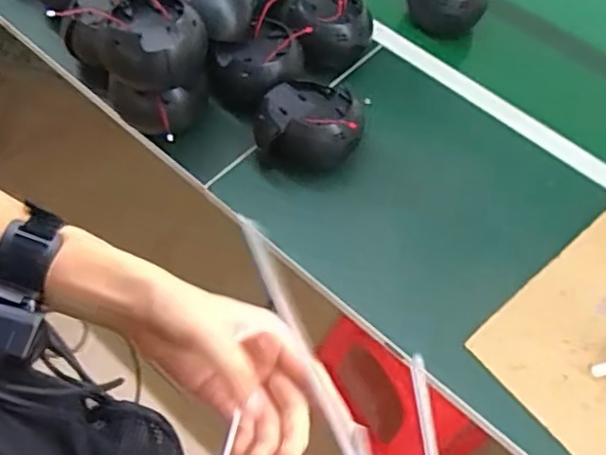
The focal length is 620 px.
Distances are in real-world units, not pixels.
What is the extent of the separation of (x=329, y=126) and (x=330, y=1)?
0.25 metres

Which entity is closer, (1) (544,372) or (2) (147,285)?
(2) (147,285)

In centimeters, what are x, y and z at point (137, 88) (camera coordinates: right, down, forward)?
(-21.1, -17.9, 78.0)

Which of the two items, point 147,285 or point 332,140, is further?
point 332,140

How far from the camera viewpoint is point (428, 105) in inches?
36.96

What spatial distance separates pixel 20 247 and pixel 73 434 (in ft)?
0.42

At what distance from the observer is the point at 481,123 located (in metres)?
0.93

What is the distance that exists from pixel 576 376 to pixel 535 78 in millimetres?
537

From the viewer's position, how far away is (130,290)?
415 millimetres

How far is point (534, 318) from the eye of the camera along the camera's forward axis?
2.474 ft

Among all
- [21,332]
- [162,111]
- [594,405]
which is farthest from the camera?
[162,111]

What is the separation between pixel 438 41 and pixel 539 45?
0.539ft

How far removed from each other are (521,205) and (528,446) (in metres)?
0.33

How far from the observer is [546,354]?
734mm

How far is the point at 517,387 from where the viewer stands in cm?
72.2

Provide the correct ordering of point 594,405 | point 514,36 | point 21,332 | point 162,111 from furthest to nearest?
point 514,36, point 162,111, point 594,405, point 21,332

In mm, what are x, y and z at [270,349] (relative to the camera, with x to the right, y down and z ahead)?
(-21, 79, 413)

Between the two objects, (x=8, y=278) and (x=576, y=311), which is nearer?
(x=8, y=278)

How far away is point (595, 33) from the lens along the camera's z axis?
1.17 m

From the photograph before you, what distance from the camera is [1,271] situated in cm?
41.4

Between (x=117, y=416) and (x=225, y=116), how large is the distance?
19.33 inches

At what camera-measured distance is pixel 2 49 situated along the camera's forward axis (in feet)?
4.48

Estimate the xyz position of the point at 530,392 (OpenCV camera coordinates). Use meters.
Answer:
(0.261, 0.187, 0.718)
